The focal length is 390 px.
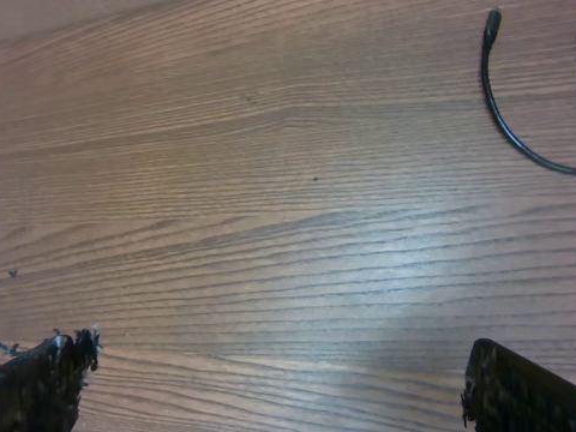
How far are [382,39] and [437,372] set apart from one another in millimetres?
283

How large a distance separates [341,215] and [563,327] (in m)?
0.172

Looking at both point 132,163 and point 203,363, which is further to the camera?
point 132,163

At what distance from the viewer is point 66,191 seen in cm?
41.4

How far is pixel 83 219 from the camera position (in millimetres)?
400

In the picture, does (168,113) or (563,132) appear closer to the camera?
(563,132)

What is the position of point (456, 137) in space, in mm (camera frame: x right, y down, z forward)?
(135, -63, 314)

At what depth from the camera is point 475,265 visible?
0.949ft

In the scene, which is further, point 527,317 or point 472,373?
point 527,317

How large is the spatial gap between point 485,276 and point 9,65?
59.6 cm

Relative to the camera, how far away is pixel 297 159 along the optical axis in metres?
0.348

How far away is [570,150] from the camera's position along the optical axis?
29.0 cm

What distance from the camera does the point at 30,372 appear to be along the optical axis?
0.073 meters

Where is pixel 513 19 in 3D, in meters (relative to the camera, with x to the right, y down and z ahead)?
(0.187, -0.163, 0.323)

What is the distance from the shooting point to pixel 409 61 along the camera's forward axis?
34.0cm

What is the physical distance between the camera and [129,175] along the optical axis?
1.299 ft

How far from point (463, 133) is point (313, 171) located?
12.4cm
